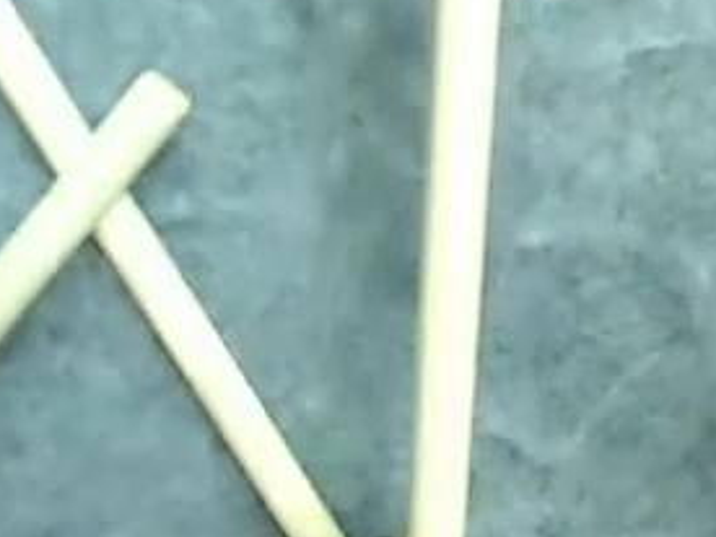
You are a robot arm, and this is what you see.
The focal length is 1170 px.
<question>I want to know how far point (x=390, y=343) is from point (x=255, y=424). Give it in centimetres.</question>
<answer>Roughly 1.8 cm</answer>
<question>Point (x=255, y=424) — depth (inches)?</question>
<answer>Roughly 5.4 in</answer>
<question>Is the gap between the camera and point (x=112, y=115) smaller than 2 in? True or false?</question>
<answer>False</answer>
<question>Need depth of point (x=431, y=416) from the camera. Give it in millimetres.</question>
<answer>Roughly 118 mm</answer>
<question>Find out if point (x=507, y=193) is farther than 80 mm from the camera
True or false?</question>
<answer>True</answer>
